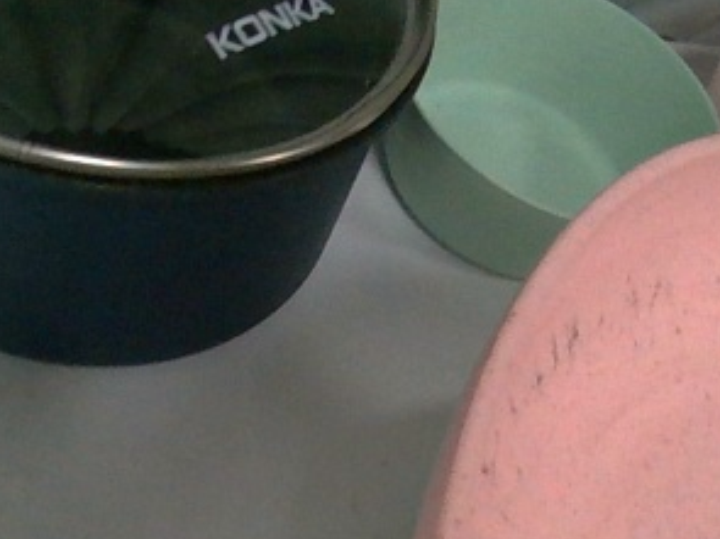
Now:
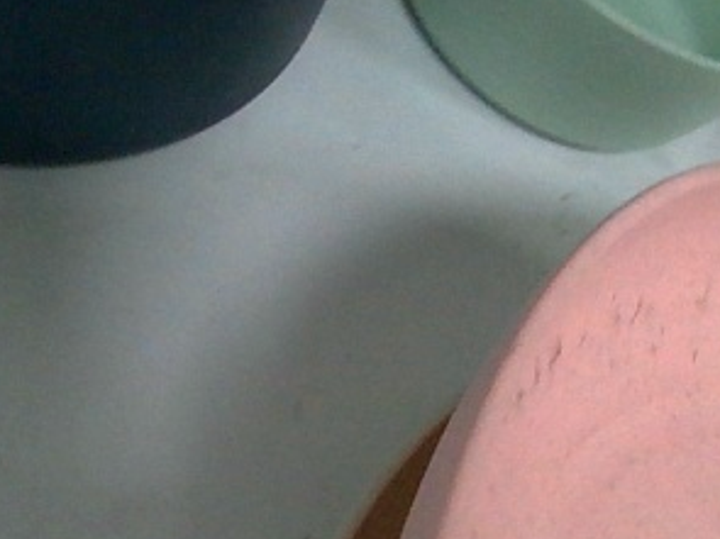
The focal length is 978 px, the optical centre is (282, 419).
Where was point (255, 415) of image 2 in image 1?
[324, 513]
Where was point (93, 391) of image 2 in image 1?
[217, 510]
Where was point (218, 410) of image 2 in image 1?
[299, 513]
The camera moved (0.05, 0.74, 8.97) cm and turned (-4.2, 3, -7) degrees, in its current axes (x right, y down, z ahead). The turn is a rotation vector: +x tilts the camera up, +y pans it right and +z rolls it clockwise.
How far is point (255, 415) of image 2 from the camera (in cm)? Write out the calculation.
Same point in image 1: (324, 513)
Lens distortion: small
With the camera's turn undone = (324, 513) rotated by (4.2, -3, 7) degrees = (265, 442)
Parallax in y = 442 - 415 = 27 px
Pixels from centre = 442 - 419 = 23 px
Depth = (focal length * move down - pixels from centre * move ahead) / parallax = (978 * 0.74 - 23 * 8.97) / 27 = (723.72 - 206.31) / 27 = 517.41 / 27 = 19.2 cm
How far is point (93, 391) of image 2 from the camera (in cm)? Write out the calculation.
Same point in image 1: (217, 510)
Lens distortion: small
With the camera's turn undone = (217, 510) rotated by (4.2, -3, 7) degrees = (160, 427)
Parallax in x = 160 - 93 = 67 px
Pixels from centre = 160 - 282 = -122 px
Depth = (focal length * move right - pixels from centre * move ahead) / parallax = (978 * 0.05 - (-122) * 8.97) / 67 = (48.9 - (-1094.34)) / 67 = 1143.24 / 67 = 17.1 cm
